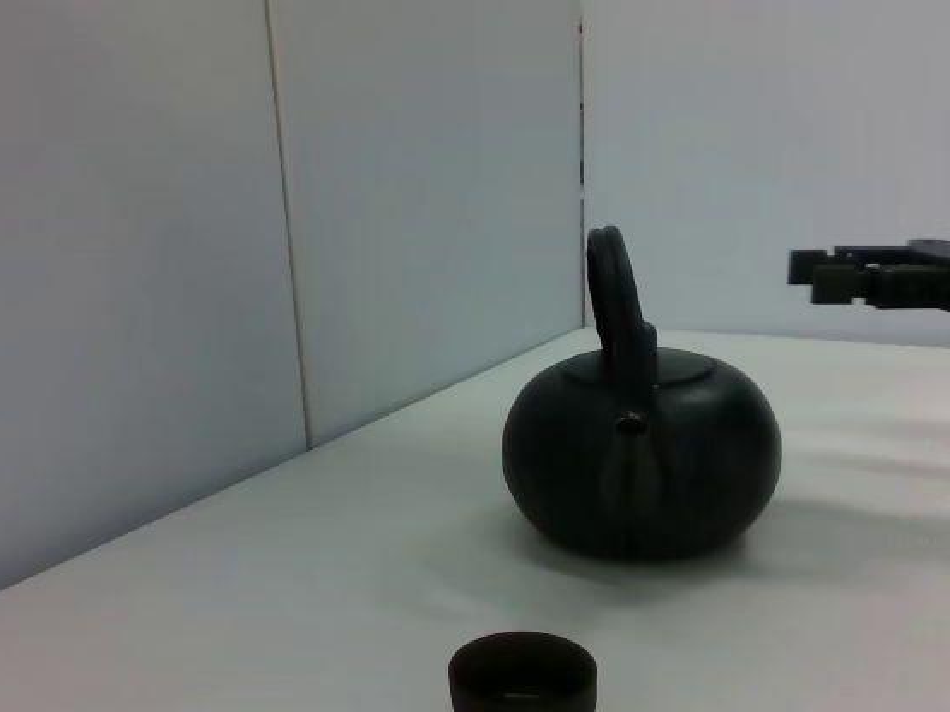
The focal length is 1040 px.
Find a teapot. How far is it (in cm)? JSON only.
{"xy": [642, 450], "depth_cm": 41.9}
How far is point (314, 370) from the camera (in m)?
0.702
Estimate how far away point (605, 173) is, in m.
0.948
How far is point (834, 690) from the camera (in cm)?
38.6
